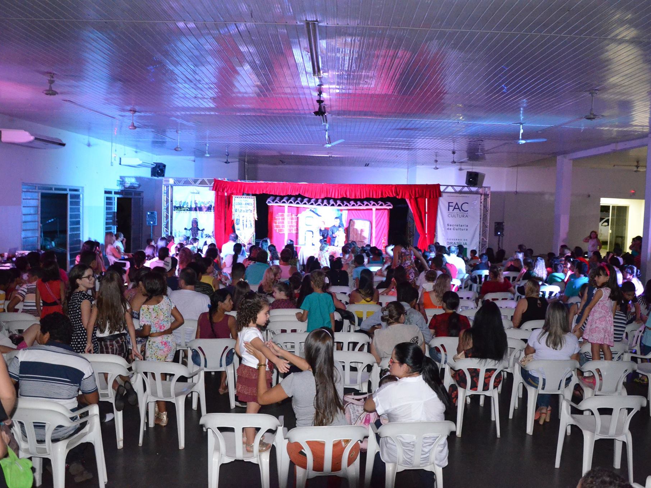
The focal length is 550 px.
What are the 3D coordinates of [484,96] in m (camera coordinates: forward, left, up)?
(7.32, -2.14, 1.99)

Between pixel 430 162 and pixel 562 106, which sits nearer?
pixel 562 106

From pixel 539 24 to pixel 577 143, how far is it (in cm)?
817

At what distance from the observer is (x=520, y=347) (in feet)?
16.9

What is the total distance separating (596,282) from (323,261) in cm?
950

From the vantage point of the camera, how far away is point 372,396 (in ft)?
11.2

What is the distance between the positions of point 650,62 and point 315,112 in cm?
398

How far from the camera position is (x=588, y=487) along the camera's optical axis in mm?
1877

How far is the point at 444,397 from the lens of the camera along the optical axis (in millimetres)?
3388

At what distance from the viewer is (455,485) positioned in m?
3.72

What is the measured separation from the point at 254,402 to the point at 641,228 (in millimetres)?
19993

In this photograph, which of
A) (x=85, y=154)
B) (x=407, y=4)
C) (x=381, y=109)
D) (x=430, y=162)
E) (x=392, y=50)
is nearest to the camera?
(x=407, y=4)

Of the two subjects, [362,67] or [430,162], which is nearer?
[362,67]

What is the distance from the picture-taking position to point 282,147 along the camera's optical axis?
1364 centimetres

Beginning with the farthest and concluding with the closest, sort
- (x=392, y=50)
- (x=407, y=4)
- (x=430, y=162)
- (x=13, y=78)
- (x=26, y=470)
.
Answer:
(x=430, y=162) → (x=13, y=78) → (x=392, y=50) → (x=407, y=4) → (x=26, y=470)

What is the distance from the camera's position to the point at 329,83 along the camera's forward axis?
6.93 metres

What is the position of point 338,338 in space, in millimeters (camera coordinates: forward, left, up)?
(5135, -124, -886)

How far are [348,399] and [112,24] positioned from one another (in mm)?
3915

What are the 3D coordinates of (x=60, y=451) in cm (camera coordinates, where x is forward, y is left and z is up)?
(322, 154, -121)

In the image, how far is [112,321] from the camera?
175 inches

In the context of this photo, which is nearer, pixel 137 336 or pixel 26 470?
pixel 26 470

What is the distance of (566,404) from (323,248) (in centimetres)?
1062

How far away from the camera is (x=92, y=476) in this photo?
374cm
